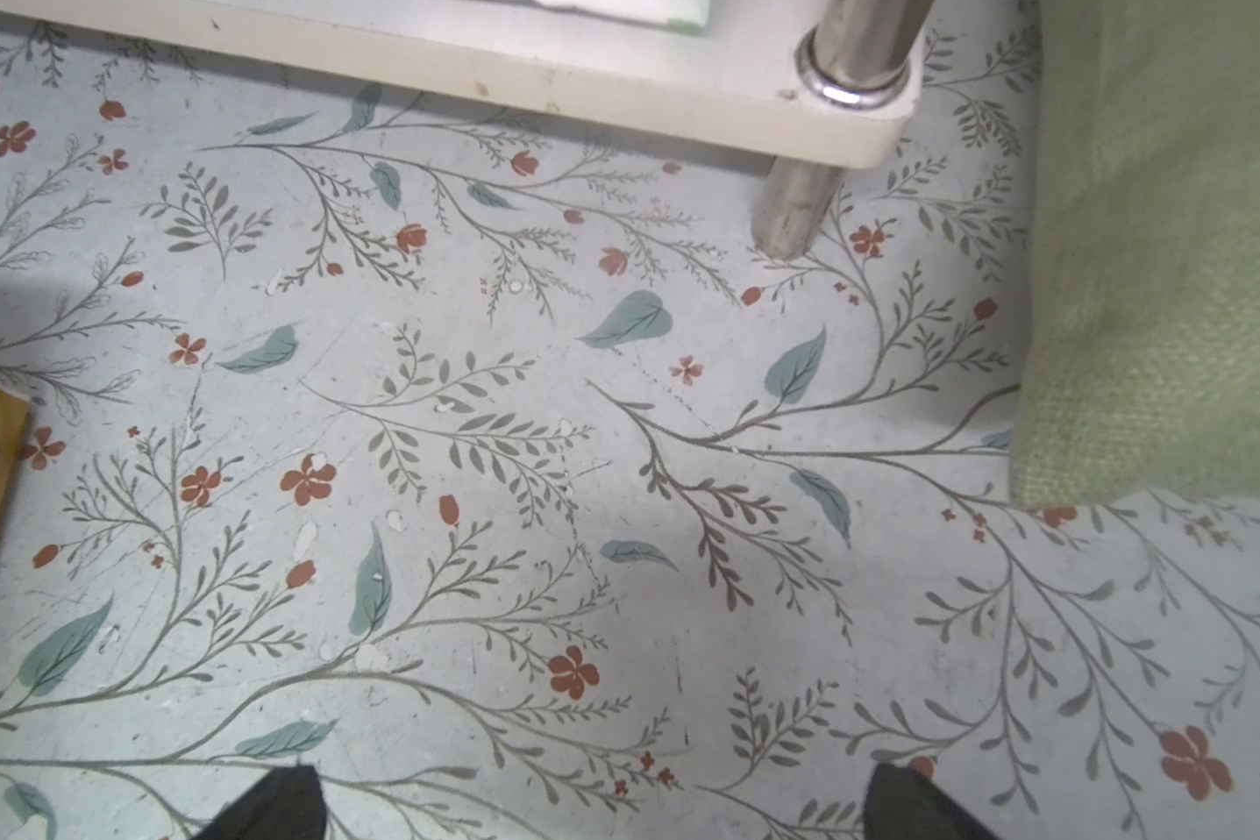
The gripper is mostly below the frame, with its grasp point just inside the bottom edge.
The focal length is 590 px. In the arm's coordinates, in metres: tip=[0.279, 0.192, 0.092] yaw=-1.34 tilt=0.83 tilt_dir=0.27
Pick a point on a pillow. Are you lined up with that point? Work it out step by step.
Pillow: pixel (1234, 365)
Where the gripper would land if lowered vertically: (604, 767)
Offset right in the picture ~ 0.123 m
Offset up in the picture ~ 0.074 m
Picture right, in the arm's axes = (cos(yaw), sin(yaw)) = (cos(-1.34), sin(-1.34)) = (0.229, -0.973)
Picture up, in the arm's axes = (-sin(yaw), cos(yaw)) = (0.973, 0.229)
Move = offset right * picture right + offset up * picture up = 0.123 * (0.229, -0.973) + 0.074 * (0.973, 0.229) = (0.100, -0.103) m
Goal = tip + move = (0.279, 0.192) + (0.100, -0.103) = (0.379, 0.089) m
Distance to move = sqrt(0.100**2 + (-0.103)**2) = 0.144 m
Lined up (within 0.02 m)? 0.144 >= 0.02, so no
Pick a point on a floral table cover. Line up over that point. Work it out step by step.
Floral table cover: pixel (508, 504)
Where the gripper would land if lowered vertically: (604, 767)
Offset right in the picture ~ -0.032 m
Offset up in the picture ~ 0.074 m
Picture right, in the arm's axes = (cos(yaw), sin(yaw)) = (cos(-1.34), sin(-1.34)) = (0.229, -0.973)
Picture up, in the arm's axes = (-sin(yaw), cos(yaw)) = (0.973, 0.229)
Move = offset right * picture right + offset up * picture up = -0.032 * (0.229, -0.973) + 0.074 * (0.973, 0.229) = (0.065, 0.048) m
Goal = tip + move = (0.279, 0.192) + (0.065, 0.048) = (0.344, 0.240) m
Distance to move = sqrt(0.065**2 + 0.048**2) = 0.081 m
Lined up before moving (within 0.02 m)? 0.081 >= 0.02, so no
